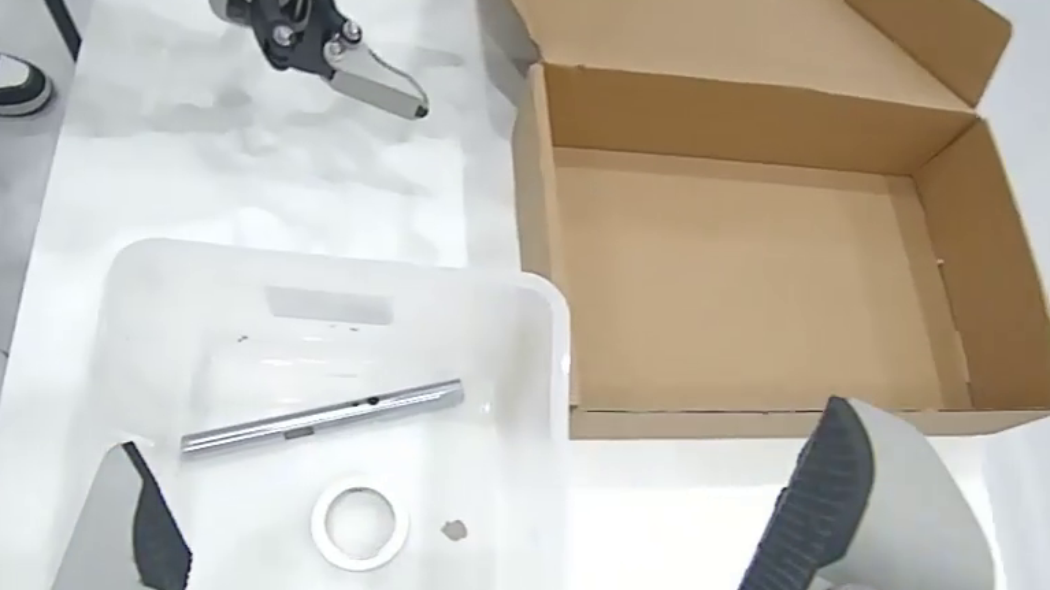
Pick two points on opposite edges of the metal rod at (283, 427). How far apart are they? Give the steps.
Actual span ~ 14.7 cm
Endpoints: (181, 449), (463, 390)
Span in the image = sqrt((463 - 181)**2 + (449 - 390)**2) = 288 px
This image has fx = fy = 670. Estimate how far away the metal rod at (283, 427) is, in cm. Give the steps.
Depth = focal length * actual span / span in the image = 670 * 14.7 / 288 = 34.2 cm
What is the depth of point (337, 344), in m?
0.369
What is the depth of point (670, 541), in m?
0.370
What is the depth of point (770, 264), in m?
0.440
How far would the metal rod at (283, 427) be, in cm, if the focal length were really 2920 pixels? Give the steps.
Depth = focal length * actual span / span in the image = 2920 * 14.7 / 288 = 149.0 cm
